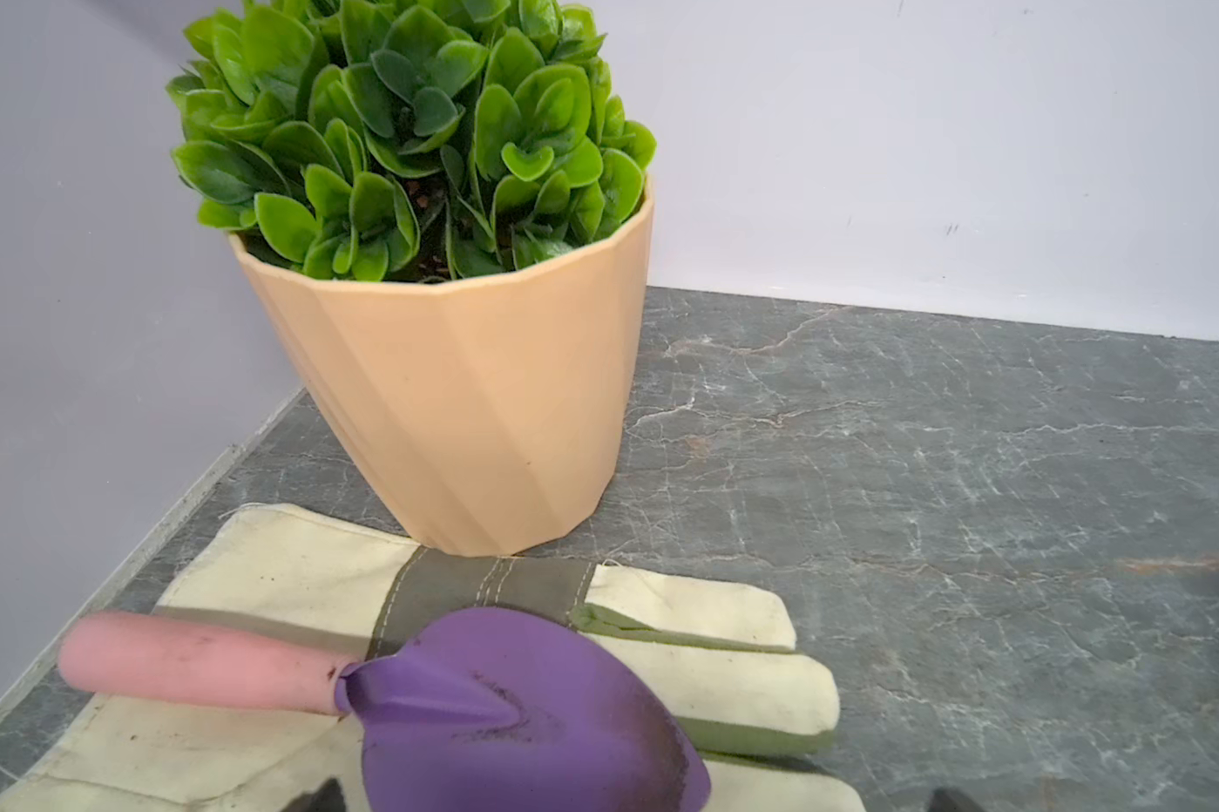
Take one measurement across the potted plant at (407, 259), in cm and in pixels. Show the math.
Real size ≈ 13.1 cm
Edges: (282, 340), (626, 119)
Size in the image = √((626 − 282)² + (340 − 119)²) = 409 px
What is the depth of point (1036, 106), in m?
0.33
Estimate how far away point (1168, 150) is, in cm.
33.2
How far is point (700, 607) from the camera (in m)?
0.22
